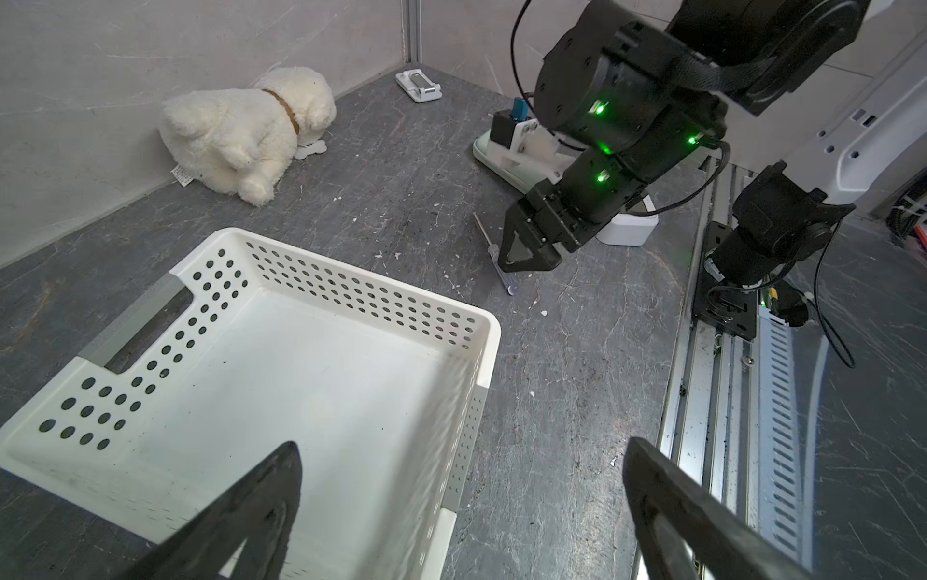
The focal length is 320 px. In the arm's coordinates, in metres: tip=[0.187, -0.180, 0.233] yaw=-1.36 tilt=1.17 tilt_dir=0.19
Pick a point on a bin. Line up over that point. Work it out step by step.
Bin: pixel (351, 382)
Spot straight below the gripper: (451, 522)
Error right in the image ~ -0.103 m
Error up in the image ~ 0.119 m
Image right, in the arm's axes = (cos(yaw), sin(yaw)) = (cos(-1.36), sin(-1.36)) = (0.209, -0.978)
Image up, in the arm's axes = (-sin(yaw), cos(yaw)) = (0.978, 0.209)
Move = error right * image right + error up * image up = -0.103 * (0.209, -0.978) + 0.119 * (0.978, 0.209) = (0.095, 0.126) m
Target = tip + move = (0.187, -0.180) + (0.095, 0.126) = (0.282, -0.054) m
Length of the move = sqrt(0.095**2 + 0.126**2) = 0.158 m
Lined up before the move (within 0.02 m)? 0.158 >= 0.02, so no
